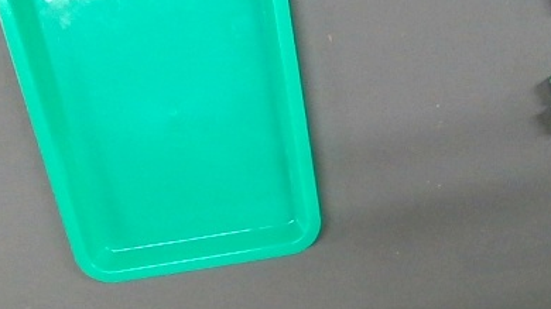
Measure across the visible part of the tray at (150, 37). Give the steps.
Physical span ~ 26.3 cm
Edge pixels: (32, 125), (298, 78)
Span in the image = sqrt((298 - 32)**2 + (125 - 78)**2) = 270 px
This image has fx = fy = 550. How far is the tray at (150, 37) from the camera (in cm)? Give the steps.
Depth = focal length * physical span / span in the image = 550 * 26.3 / 270 = 53.6 cm
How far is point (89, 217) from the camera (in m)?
0.584
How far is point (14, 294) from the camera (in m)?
0.622
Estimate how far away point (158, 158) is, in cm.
57.6
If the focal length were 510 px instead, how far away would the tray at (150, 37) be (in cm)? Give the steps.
Depth = focal length * physical span / span in the image = 510 * 26.3 / 270 = 49.7 cm
